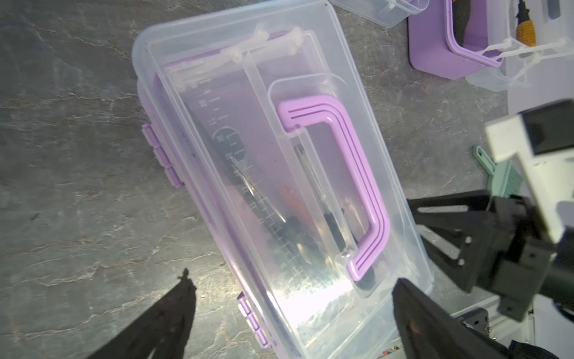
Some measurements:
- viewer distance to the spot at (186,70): 5 inches
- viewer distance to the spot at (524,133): 6 inches
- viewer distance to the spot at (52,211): 7 inches
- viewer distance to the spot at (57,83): 7 inches
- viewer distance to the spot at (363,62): 13 inches
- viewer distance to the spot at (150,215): 8 inches
